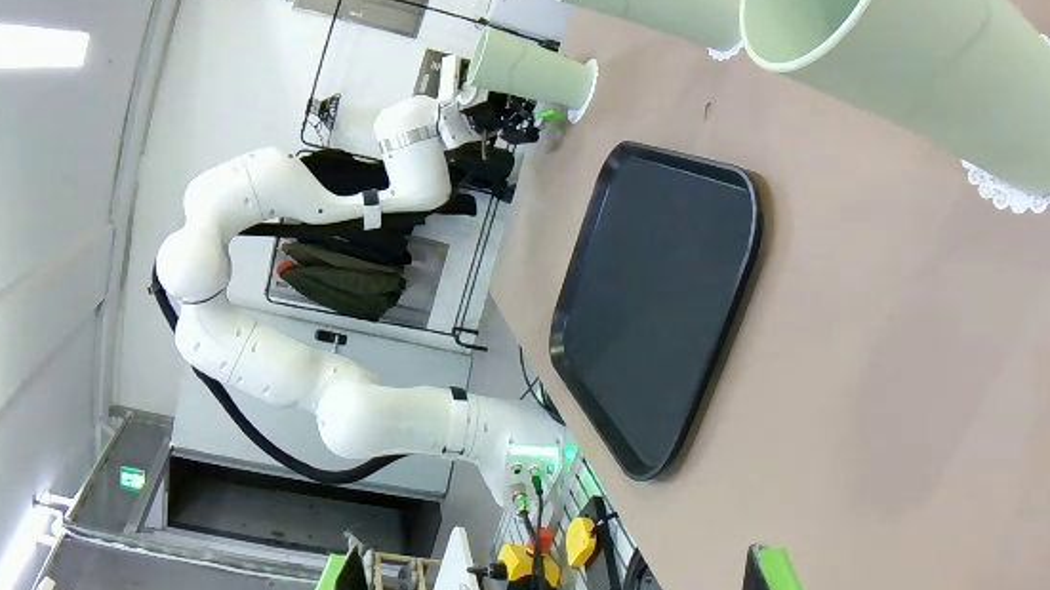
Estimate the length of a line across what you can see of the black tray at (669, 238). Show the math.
Actual size ≈ 26.5 cm
Edge pixels: (605, 441), (696, 158)
Size in the image = √((696 − 605)² + (441 − 158)²) = 297 px
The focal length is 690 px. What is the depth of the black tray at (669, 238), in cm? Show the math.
Distance from the camera = focal length × actual size / size in the image = 690 × 26.5 / 297 = 61.6 cm
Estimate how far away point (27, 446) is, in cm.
278.8
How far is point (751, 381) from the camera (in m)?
0.459
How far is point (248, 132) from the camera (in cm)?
379.9
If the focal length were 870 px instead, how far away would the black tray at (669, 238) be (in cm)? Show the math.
Distance from the camera = focal length × actual size / size in the image = 870 × 26.5 / 297 = 77.6 cm
